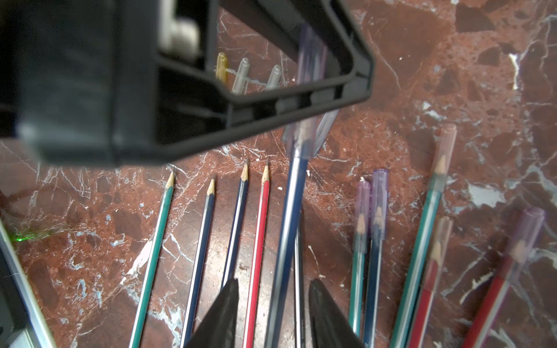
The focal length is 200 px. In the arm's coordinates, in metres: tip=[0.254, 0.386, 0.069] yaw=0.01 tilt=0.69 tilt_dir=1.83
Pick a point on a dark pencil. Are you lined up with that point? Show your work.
Dark pencil: pixel (242, 189)
Going straight down, the gripper lands at: (274, 287)
Gap right in the picture ≈ -0.037 m
Gap up in the picture ≈ 0.052 m
Picture right, in the arm's axes = (cos(yaw), sin(yaw)) = (cos(0.01), sin(0.01)) = (1.000, 0.010)
Picture up, in the arm's axes = (-sin(yaw), cos(yaw)) = (-0.010, 1.000)
Move = gap right * picture right + gap up * picture up = -0.037 * (1.000, 0.010) + 0.052 * (-0.010, 1.000) = (-0.038, 0.052) m
Target = tip + move = (0.254, 0.386) + (-0.038, 0.052) = (0.216, 0.438) m
Distance to move = sqrt((-0.038)^2 + 0.052^2) = 0.064 m
Lined up (within 0.02 m)? 0.064 >= 0.02, so no
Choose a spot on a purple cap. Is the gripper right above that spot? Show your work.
Purple cap: pixel (380, 191)
Going straight down, the gripper lands at: (274, 287)
Gap right in the picture ≈ 0.066 m
Gap up in the picture ≈ 0.048 m
Picture right, in the arm's axes = (cos(yaw), sin(yaw)) = (cos(0.01), sin(0.01)) = (1.000, 0.010)
Picture up, in the arm's axes = (-sin(yaw), cos(yaw)) = (-0.010, 1.000)
Move = gap right * picture right + gap up * picture up = 0.066 * (1.000, 0.010) + 0.048 * (-0.010, 1.000) = (0.066, 0.049) m
Target = tip + move = (0.254, 0.386) + (0.066, 0.049) = (0.320, 0.435) m
Distance to move = sqrt(0.066^2 + 0.049^2) = 0.082 m
Lined up (within 0.02 m)? 0.082 >= 0.02, so no
